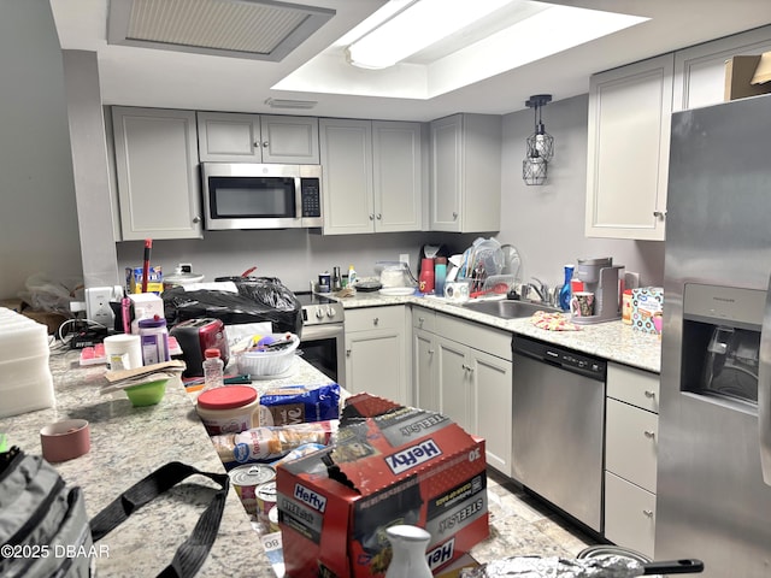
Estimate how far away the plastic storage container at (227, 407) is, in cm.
130.8
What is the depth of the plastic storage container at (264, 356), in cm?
182.2
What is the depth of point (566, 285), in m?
3.04
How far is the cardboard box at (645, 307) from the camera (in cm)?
248.4
